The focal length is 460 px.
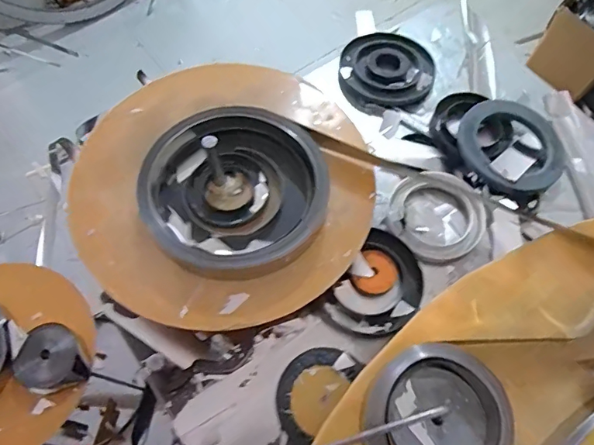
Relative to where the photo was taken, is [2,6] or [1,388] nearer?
[1,388]

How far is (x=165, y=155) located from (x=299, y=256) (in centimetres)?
21.4

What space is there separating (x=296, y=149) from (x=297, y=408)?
1.047 ft

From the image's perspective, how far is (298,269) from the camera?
0.56 meters

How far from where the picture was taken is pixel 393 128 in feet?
2.37

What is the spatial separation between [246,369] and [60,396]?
1.616ft

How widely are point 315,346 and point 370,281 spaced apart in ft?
0.37

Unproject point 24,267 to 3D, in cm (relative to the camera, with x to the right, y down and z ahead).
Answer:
(-58.9, 9.8, 100.2)

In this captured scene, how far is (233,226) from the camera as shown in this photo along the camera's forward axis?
578mm

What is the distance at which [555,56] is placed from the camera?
1.63 metres

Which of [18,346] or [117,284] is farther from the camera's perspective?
[18,346]

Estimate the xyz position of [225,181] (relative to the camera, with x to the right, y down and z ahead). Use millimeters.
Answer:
(-95, -54, 614)

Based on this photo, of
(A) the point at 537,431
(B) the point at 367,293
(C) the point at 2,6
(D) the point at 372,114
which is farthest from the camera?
(C) the point at 2,6

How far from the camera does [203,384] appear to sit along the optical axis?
56.2 cm

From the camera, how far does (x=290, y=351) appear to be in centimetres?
57.5

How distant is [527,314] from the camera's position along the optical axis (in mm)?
534

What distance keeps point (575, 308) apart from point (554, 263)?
2.14 inches

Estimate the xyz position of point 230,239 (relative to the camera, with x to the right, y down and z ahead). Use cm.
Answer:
(-8.2, 2.0, 57.0)

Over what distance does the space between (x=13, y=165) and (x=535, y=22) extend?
6.506 feet

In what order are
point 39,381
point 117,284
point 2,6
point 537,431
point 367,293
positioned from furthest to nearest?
point 2,6, point 39,381, point 367,293, point 117,284, point 537,431

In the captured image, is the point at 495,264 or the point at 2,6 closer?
the point at 495,264

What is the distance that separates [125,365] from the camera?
1271mm

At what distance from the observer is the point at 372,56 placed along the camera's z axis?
0.76 metres
